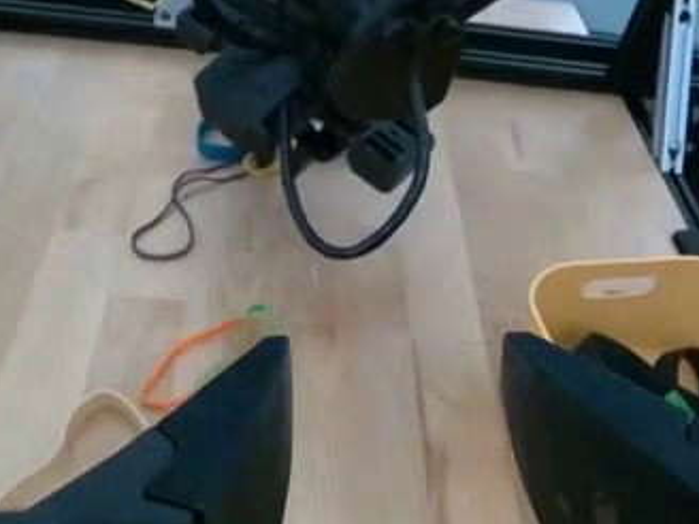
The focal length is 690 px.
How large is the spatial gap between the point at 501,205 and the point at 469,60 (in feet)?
0.588

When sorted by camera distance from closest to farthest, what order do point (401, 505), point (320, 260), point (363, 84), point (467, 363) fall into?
point (363, 84) < point (401, 505) < point (467, 363) < point (320, 260)

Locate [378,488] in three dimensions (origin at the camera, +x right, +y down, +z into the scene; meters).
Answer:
(0.015, 0.118, 0.365)

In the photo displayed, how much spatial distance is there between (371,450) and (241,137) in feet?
0.604

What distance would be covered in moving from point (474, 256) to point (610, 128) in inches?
9.10

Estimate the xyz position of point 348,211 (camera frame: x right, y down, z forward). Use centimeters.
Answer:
(-0.1, -3.7, 50.1)

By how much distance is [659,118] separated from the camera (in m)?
0.604

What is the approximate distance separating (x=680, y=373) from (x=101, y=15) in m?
0.535

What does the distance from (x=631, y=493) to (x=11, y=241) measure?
17.38 inches

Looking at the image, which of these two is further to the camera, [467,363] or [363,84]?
[467,363]

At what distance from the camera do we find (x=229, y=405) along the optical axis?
0.262 ft

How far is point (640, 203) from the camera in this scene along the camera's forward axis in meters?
0.555

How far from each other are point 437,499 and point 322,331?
4.71 inches

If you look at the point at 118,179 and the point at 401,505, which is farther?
the point at 118,179

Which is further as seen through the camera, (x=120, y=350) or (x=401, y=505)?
(x=120, y=350)

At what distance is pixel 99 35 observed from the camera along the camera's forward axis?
0.595 m

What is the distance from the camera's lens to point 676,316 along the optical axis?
0.417m

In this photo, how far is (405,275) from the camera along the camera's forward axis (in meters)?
0.467

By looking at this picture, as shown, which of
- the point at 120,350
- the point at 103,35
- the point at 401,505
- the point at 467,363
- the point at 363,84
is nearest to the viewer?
the point at 363,84

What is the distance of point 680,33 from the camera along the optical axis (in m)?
0.592

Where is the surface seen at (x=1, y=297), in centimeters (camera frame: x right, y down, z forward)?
(-20.9, 2.1, 40.7)

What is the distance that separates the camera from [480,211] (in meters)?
0.522

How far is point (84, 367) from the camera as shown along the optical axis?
385mm
